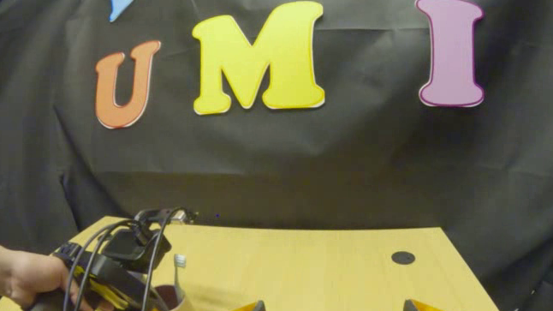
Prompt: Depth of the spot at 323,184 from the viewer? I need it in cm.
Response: 65.9 centimeters

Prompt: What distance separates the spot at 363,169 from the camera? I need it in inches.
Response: 24.4 inches

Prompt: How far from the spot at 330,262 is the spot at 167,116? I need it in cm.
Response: 61.0 centimeters

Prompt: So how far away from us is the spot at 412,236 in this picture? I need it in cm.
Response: 57.3 centimeters

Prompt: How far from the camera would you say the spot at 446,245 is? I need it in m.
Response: 0.510 meters

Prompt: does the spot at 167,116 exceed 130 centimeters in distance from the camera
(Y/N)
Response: N

